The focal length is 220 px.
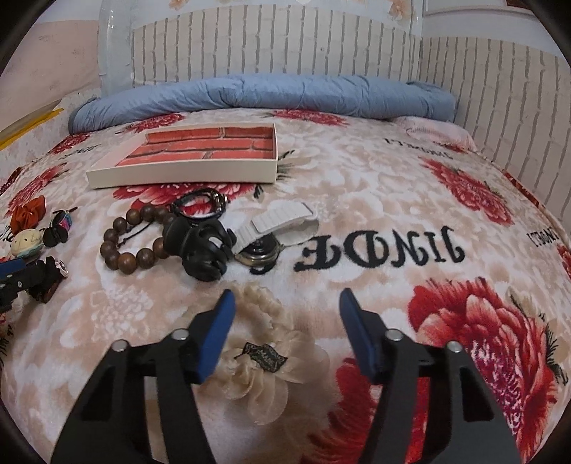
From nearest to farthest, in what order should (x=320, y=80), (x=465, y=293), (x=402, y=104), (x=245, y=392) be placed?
(x=245, y=392) → (x=465, y=293) → (x=402, y=104) → (x=320, y=80)

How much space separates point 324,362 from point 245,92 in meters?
0.903

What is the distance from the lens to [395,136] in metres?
0.615

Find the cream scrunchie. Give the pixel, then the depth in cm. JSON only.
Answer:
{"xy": [264, 346], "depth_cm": 10.5}

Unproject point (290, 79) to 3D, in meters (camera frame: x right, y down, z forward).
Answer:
(0.019, -0.667, 0.776)

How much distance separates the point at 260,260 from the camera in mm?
184

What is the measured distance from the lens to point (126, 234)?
0.196 meters

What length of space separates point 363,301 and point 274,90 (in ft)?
2.796

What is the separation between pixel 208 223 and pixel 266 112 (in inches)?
27.47

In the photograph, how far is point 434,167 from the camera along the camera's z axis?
0.431 metres

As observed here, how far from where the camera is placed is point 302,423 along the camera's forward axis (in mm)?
85

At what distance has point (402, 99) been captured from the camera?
0.701 m

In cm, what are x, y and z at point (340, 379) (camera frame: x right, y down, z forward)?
(3.2, 8.5, 10.6)

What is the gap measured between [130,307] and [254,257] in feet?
0.368

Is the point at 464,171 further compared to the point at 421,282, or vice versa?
the point at 464,171

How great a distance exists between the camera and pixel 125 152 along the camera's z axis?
0.357 meters

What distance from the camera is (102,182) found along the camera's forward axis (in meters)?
0.263

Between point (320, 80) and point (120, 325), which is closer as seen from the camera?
point (120, 325)
